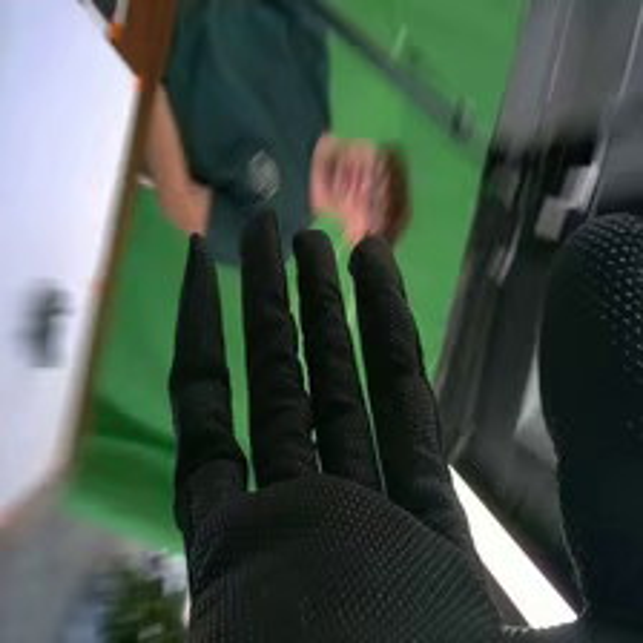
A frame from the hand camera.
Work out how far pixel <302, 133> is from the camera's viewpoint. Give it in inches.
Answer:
37 in
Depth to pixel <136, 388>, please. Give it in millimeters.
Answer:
1440 mm
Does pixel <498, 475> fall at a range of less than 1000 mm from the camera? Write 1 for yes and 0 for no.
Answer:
0
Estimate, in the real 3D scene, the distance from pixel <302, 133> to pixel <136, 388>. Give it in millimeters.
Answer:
1037 mm
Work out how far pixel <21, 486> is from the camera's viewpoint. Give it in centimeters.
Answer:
35 cm
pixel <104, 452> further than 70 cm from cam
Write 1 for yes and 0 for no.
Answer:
1
